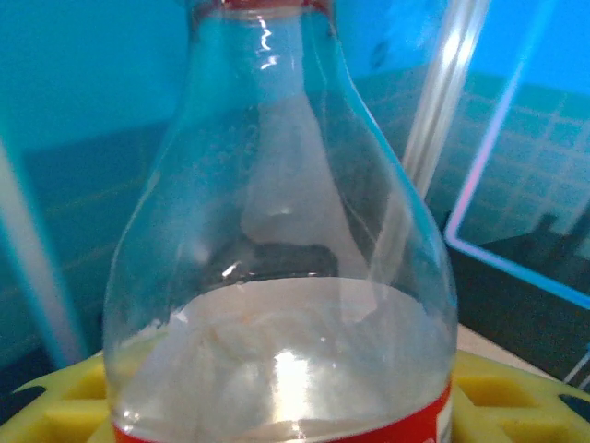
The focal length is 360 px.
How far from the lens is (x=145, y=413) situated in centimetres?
5.7

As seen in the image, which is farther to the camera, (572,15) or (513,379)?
(572,15)

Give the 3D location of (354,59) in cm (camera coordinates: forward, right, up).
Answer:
(32.4, 5.4, 14.6)

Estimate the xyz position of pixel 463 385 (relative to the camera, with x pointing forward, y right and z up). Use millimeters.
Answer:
(68, 32, -32)

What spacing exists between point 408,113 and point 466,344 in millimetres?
395

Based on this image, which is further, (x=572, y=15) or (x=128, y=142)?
(x=572, y=15)

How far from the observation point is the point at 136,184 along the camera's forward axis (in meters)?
0.20

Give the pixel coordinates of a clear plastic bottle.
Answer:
[285, 277]

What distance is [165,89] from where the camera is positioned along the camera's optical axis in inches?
7.50

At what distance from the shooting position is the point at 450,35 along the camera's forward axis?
0.45 meters

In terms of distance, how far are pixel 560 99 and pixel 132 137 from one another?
0.49 m

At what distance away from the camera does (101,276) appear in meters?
0.21

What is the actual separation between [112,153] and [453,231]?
533mm

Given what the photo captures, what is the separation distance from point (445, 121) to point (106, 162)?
0.47m

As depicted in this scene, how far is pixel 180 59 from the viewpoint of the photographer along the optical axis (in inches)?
7.47

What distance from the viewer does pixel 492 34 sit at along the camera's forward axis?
1.460 ft

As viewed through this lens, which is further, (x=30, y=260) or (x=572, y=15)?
(x=572, y=15)

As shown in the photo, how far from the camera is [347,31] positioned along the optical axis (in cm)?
29.8
